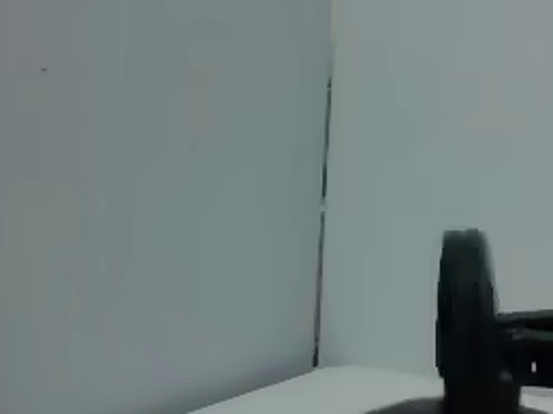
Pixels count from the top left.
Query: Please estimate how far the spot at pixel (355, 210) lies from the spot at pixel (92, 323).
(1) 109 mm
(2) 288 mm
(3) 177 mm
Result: 2
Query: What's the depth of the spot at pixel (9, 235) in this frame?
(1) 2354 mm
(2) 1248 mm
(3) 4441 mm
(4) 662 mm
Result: 4
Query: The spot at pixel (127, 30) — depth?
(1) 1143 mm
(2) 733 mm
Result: 2
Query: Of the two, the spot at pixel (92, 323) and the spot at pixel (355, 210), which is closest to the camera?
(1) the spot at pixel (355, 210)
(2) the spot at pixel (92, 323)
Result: 2
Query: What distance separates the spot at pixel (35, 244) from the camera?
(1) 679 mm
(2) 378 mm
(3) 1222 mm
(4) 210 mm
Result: 1
